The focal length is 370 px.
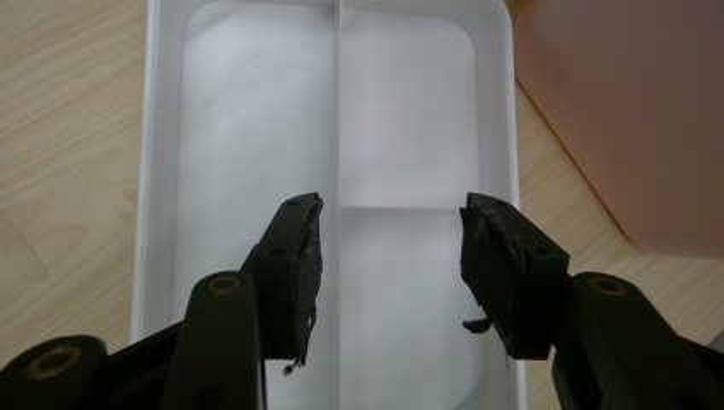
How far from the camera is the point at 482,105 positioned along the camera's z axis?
19.3 cm

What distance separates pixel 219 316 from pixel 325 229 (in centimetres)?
11.6

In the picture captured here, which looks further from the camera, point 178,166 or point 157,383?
point 178,166

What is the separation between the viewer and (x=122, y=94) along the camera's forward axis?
17.3 centimetres

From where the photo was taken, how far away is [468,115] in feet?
0.637

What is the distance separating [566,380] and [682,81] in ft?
0.392

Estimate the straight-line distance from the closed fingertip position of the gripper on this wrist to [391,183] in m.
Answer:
0.074

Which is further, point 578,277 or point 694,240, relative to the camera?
point 694,240

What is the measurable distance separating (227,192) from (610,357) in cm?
15.9

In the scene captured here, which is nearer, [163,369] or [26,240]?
[163,369]

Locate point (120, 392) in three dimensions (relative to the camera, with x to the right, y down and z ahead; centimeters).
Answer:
(-4.0, 3.1, 6.1)

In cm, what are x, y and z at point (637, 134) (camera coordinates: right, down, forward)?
(11.4, -2.9, 15.2)

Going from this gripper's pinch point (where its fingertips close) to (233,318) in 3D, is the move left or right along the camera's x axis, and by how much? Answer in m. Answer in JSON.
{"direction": "left", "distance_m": 0.032}

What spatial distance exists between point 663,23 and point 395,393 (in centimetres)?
18.1

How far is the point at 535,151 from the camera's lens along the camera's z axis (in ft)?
0.647

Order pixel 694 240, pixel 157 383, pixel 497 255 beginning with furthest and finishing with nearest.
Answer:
pixel 694 240 > pixel 497 255 > pixel 157 383

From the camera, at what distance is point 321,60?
18.7 centimetres

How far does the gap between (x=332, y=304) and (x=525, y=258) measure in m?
0.117

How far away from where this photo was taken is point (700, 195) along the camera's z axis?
0.142 meters

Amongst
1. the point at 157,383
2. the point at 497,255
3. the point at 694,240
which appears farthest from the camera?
the point at 694,240

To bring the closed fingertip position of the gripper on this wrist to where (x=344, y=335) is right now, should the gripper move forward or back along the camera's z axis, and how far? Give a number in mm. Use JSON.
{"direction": "forward", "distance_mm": 62}

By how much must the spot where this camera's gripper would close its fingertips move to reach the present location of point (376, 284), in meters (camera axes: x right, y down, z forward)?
(-0.003, 0.031, 0.066)

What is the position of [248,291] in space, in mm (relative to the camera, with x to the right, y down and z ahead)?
(-22, 16, 70)

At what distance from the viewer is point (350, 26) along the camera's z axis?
0.625ft

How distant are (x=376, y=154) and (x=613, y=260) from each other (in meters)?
0.140

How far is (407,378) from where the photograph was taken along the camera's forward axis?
17.7cm

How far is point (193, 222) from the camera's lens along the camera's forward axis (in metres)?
0.172
